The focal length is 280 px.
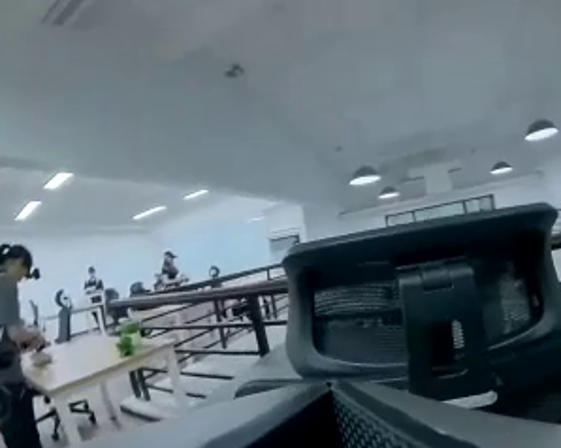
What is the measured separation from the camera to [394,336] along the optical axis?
27.4 centimetres

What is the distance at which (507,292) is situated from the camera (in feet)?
0.789

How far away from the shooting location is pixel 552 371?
193 millimetres

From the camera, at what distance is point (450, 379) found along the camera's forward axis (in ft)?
0.630

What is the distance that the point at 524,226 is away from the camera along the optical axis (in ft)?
0.682

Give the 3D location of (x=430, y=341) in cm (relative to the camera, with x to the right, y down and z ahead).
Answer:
(11.9, 9.7, 19.8)

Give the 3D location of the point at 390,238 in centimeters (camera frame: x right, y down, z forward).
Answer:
(9.9, 1.2, 24.3)

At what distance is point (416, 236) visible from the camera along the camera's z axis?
232 mm

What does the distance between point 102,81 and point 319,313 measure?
2.907m

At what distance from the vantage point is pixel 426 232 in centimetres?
22.8

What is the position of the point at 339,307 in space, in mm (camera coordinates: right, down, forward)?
(65, 94, 303)

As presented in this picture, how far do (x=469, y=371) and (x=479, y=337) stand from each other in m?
0.033

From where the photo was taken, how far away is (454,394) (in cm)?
19.3

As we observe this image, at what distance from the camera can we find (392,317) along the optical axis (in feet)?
0.900
